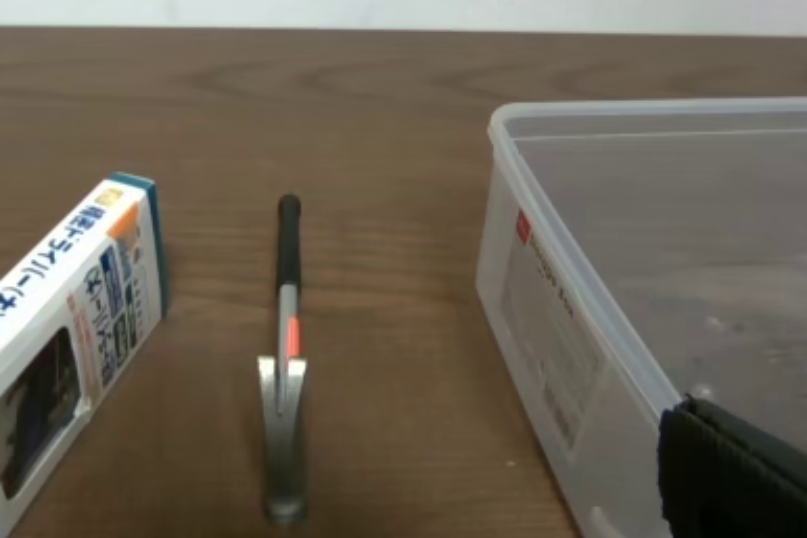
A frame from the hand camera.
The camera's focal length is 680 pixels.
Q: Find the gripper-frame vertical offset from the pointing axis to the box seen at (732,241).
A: 11.3 centimeters down
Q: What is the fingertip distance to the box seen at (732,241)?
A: approximately 35.7 centimeters
